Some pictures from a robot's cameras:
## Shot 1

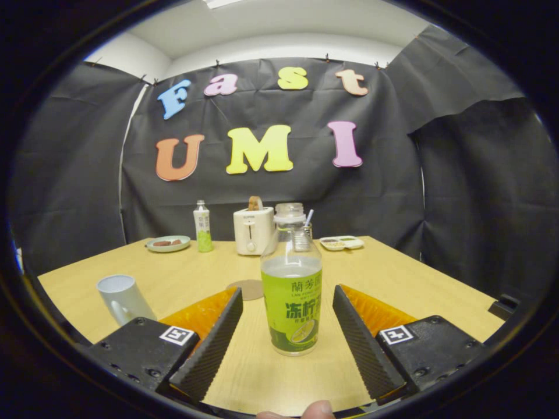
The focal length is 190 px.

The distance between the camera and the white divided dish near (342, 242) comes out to 66 centimetres.
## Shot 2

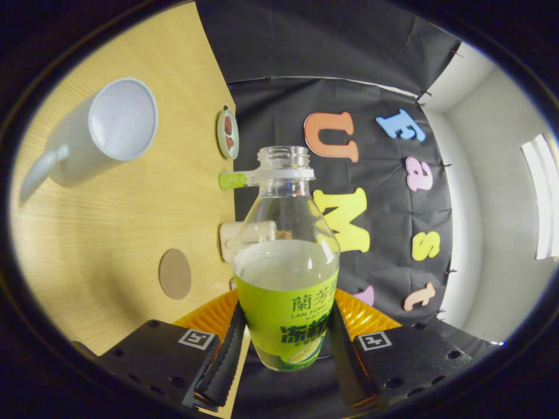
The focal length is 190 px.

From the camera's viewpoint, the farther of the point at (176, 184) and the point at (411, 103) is the point at (411, 103).
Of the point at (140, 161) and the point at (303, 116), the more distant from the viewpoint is the point at (303, 116).
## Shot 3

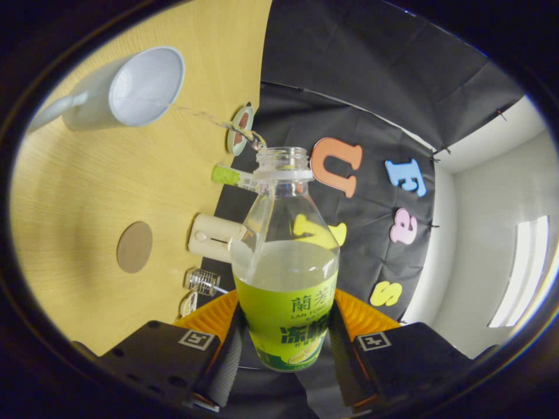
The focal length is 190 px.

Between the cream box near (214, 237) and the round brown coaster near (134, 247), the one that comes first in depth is the round brown coaster.
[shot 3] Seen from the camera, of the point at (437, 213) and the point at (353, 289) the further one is the point at (437, 213).
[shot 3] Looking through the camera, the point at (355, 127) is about 93 centimetres away.
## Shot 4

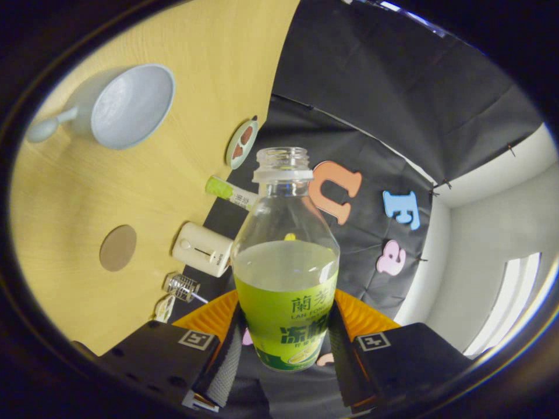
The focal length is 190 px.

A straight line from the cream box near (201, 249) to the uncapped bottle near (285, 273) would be 45 centimetres long.
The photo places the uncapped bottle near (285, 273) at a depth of 9 centimetres.
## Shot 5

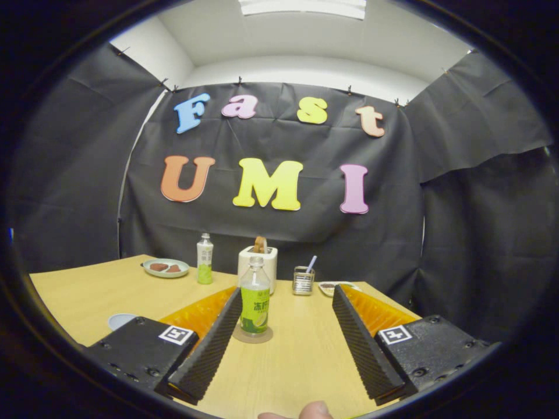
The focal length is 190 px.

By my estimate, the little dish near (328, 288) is 65 centimetres from the camera.
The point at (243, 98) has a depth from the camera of 100 centimetres.
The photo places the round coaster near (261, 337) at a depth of 32 centimetres.
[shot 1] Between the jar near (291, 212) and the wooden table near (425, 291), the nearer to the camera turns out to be the jar.
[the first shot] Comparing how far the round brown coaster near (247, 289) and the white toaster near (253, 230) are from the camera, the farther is the white toaster.
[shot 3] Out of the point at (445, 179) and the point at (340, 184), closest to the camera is the point at (340, 184).
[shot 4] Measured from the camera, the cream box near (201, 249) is 47 centimetres away.
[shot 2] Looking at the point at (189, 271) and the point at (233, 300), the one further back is the point at (189, 271).
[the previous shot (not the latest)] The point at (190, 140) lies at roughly 41 centimetres from the camera.
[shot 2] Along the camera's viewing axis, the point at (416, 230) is 86 centimetres out.
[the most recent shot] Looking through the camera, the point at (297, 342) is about 30 centimetres away.
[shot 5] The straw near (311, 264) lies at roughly 70 centimetres from the camera.
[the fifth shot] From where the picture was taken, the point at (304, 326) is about 38 centimetres away.
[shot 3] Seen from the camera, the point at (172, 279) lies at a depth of 52 centimetres.
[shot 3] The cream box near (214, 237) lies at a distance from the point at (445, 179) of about 174 centimetres.
